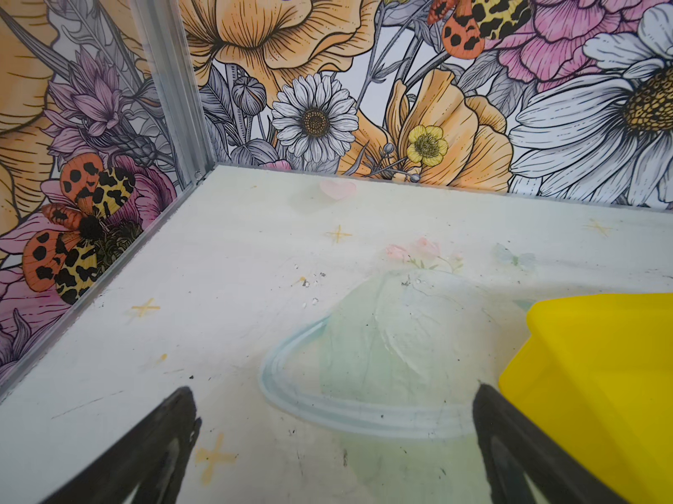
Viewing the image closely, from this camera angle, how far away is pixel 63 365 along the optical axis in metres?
0.21

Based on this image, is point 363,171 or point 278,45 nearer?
point 278,45

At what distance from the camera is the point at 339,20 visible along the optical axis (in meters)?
0.34

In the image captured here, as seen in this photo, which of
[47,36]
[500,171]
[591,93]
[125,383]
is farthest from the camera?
[500,171]

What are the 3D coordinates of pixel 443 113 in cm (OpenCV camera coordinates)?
(14.7, -18.0, 38.5)

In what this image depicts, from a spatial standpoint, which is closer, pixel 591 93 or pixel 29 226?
pixel 29 226

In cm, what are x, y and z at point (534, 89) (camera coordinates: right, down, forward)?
(24.9, -19.2, 35.1)

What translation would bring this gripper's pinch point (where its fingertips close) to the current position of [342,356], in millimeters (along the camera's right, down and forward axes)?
(5, 28, 129)

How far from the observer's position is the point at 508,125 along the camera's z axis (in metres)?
0.38

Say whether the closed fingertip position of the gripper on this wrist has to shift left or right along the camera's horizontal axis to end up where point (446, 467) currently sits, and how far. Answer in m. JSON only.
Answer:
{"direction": "right", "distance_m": 0.068}

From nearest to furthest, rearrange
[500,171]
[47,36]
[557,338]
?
[557,338] < [47,36] < [500,171]

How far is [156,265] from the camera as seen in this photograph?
284 millimetres

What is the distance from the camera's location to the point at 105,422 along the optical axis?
18.6cm

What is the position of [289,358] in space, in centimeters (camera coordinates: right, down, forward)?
(-3.7, 7.6, 22.2)

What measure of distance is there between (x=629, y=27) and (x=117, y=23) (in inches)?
22.14

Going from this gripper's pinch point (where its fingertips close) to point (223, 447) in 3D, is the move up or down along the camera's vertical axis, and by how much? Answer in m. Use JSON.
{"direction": "down", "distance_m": 0.065}

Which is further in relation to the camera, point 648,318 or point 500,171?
point 500,171

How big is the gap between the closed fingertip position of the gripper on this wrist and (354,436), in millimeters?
112

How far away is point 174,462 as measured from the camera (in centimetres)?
8.5

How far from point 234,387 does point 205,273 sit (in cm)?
11.7

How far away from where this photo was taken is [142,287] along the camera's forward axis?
264 millimetres

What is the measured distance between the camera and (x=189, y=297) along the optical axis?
0.847 ft

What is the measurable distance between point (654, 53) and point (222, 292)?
52.6cm

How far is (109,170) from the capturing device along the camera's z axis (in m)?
0.32

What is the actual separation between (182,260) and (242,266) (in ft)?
0.21

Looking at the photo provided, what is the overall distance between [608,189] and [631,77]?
0.486 feet

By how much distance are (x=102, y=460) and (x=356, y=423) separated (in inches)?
6.09
